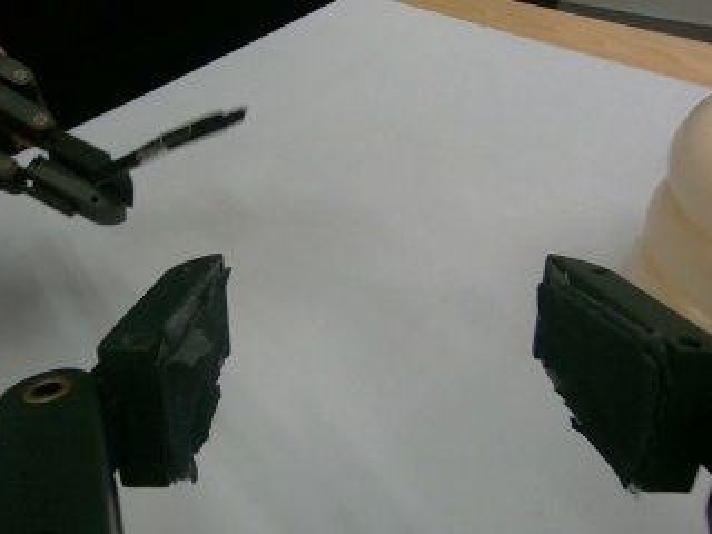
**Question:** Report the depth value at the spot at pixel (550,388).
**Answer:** 22.2 cm.

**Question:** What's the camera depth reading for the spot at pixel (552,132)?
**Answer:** 34.3 cm.

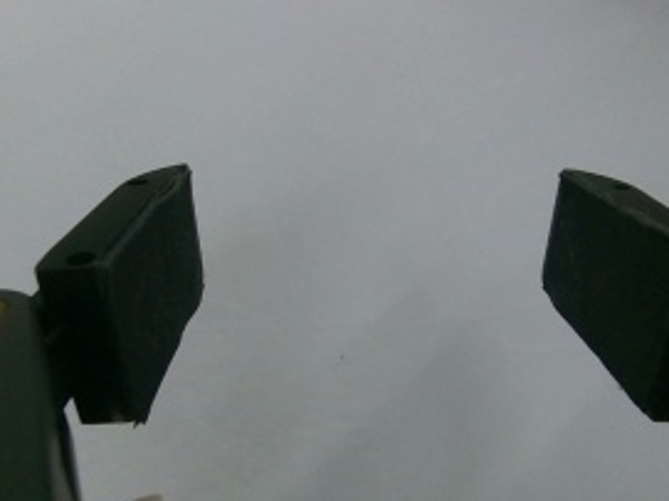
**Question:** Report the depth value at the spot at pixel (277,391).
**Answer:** 17.7 cm.

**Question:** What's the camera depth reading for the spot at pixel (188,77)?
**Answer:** 26.7 cm.

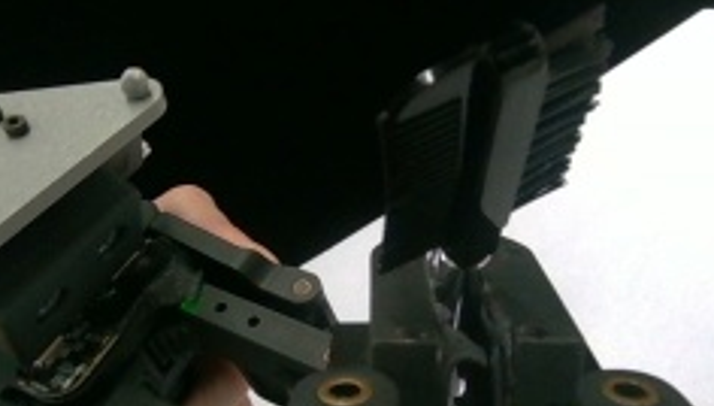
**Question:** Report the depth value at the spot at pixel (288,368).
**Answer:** 17.1 cm.

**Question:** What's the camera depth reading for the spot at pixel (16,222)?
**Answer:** 13.9 cm.

